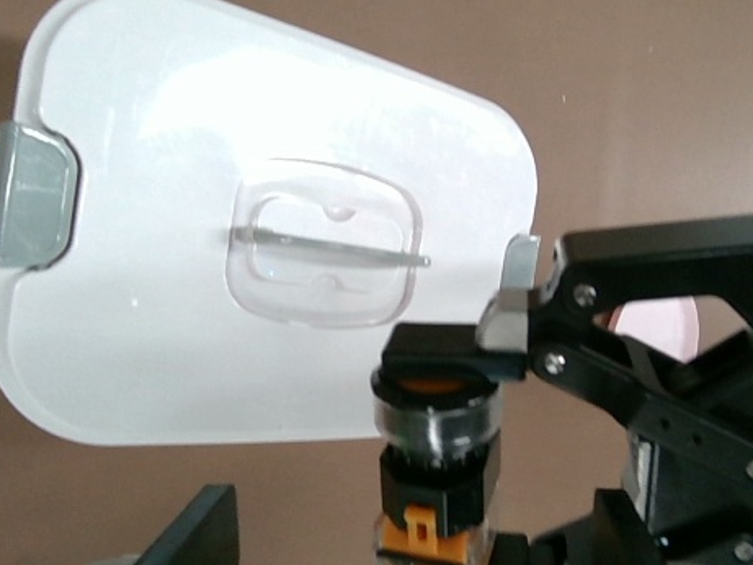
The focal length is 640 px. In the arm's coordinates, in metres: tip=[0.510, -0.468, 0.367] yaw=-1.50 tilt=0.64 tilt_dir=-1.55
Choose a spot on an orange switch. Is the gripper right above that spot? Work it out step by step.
Orange switch: pixel (435, 498)
Where the gripper would land: (190, 368)
Offset right in the image: about 0.014 m
Offset up in the image: about -0.001 m
Image right, in the arm's axes = (cos(yaw), sin(yaw)) = (cos(-1.50), sin(-1.50)) = (0.071, -0.997)
Image up, in the arm's axes = (-sin(yaw), cos(yaw)) = (0.997, 0.071)
Move = offset right * image right + offset up * image up = 0.014 * (0.071, -0.997) + (-0.001) * (0.997, 0.071) = (0.000, -0.014) m
New position = tip + move = (0.510, -0.468) + (0.000, -0.014) = (0.510, -0.482) m
Length of the move = sqrt(0.000^2 + (-0.014)^2) = 0.014 m
Lined up (within 0.02 m)? 0.014 < 0.02, so yes
